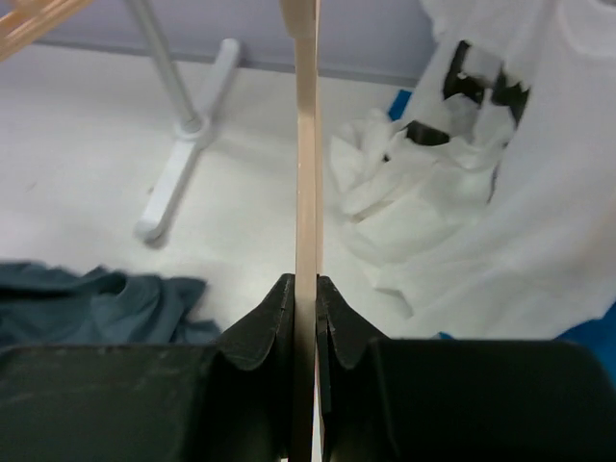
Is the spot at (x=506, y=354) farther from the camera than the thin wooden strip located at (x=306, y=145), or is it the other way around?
The thin wooden strip located at (x=306, y=145)
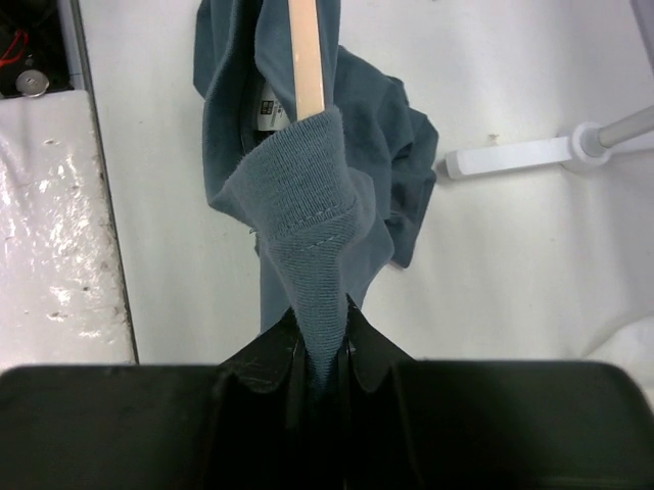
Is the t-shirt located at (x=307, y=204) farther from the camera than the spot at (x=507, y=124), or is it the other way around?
The spot at (x=507, y=124)
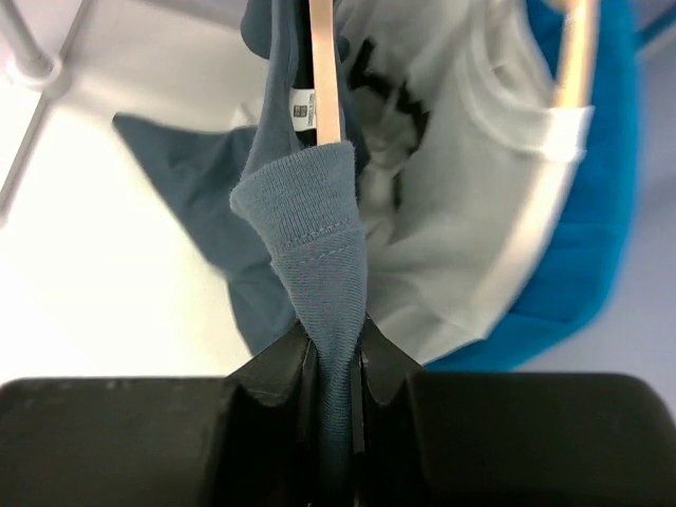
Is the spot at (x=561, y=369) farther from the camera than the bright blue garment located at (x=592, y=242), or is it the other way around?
The spot at (x=561, y=369)
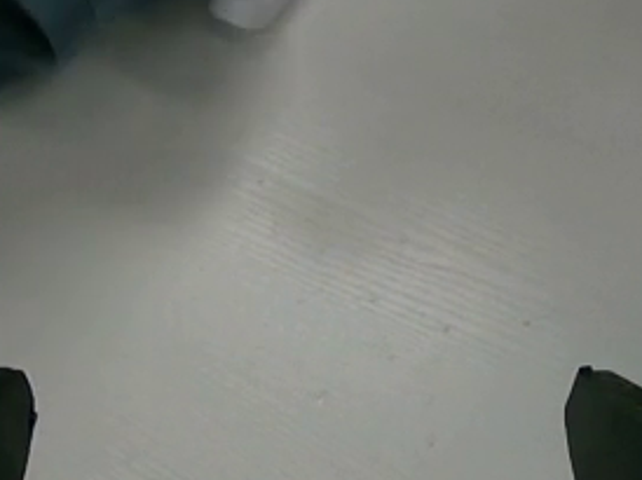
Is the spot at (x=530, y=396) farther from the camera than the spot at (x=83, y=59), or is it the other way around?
The spot at (x=83, y=59)
